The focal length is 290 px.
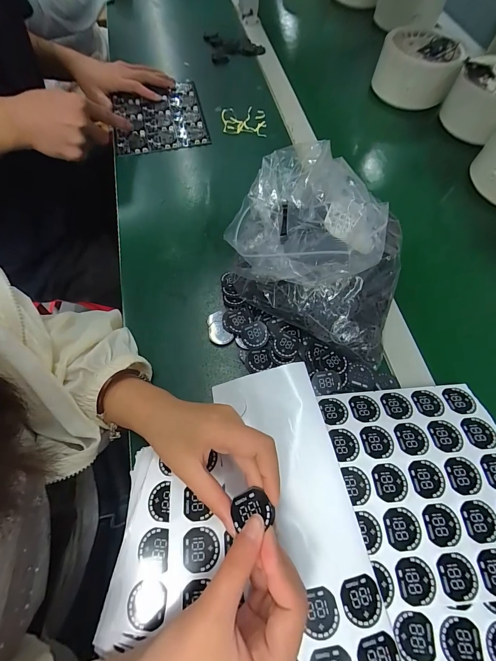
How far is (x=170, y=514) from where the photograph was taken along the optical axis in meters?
0.243

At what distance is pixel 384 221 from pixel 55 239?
1.715 ft

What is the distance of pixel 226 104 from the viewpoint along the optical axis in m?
0.518

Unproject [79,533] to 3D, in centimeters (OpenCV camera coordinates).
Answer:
(-16.2, 19.5, 28.2)

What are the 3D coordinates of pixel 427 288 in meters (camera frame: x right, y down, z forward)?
(0.411, -0.096, 0.671)

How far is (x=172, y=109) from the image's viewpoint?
0.516m

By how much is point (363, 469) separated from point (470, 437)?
4.30 inches

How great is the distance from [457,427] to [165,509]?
10.84 inches

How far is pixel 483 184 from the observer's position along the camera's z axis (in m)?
0.446

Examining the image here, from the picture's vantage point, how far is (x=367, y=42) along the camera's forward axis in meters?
0.787

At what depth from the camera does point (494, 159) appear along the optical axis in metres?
0.428

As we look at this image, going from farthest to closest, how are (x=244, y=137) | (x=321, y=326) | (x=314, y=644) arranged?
(x=244, y=137) → (x=321, y=326) → (x=314, y=644)

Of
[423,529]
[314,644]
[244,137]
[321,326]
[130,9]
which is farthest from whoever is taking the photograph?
[130,9]

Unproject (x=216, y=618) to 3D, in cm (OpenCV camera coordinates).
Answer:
(-1.8, 16.3, 16.6)

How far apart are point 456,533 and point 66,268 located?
2.213ft

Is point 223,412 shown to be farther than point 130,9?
No

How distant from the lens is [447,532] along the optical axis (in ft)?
0.774

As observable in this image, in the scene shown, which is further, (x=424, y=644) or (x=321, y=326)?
(x=321, y=326)

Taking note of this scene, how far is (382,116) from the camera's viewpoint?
590mm

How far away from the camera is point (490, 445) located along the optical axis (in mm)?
267

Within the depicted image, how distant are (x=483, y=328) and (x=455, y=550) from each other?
0.569m

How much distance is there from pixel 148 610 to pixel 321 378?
0.789 feet

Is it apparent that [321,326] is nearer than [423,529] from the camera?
No
